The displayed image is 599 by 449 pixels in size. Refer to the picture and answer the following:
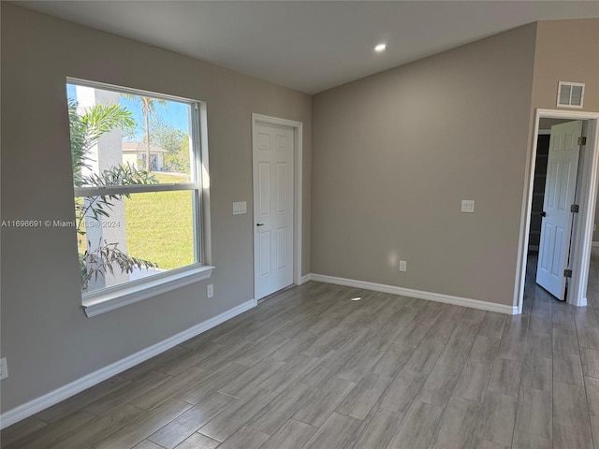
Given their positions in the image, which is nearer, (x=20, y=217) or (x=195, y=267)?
(x=20, y=217)

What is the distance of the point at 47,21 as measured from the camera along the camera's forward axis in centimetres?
232

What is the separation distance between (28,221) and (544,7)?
426 cm

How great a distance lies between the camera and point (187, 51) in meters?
3.16

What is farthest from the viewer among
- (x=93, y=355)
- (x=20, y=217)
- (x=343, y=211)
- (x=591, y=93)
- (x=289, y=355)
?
(x=343, y=211)

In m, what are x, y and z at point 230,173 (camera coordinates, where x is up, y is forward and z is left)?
(0.51, 3.82, 0.68)

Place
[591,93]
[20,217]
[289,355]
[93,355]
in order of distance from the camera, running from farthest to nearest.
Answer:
[591,93], [289,355], [93,355], [20,217]

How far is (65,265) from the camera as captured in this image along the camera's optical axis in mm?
2529

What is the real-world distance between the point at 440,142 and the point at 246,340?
294 cm

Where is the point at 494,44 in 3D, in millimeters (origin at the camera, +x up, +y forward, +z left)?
(1823, 3902, -1975)

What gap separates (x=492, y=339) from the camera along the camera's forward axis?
3529mm

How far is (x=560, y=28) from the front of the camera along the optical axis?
369 centimetres

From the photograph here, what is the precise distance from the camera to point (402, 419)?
240cm

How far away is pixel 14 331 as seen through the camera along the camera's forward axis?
229 centimetres

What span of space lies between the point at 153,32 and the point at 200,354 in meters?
2.51

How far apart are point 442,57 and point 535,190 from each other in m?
4.19

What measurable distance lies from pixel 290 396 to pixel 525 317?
2787 mm

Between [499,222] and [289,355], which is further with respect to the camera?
[499,222]

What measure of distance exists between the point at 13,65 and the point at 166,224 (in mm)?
1525

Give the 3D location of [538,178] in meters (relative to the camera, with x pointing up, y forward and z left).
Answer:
(0.84, 7.02, -4.35)

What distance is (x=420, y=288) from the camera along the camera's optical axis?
4.63m

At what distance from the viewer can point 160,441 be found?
7.18 ft

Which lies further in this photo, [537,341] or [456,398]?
[537,341]
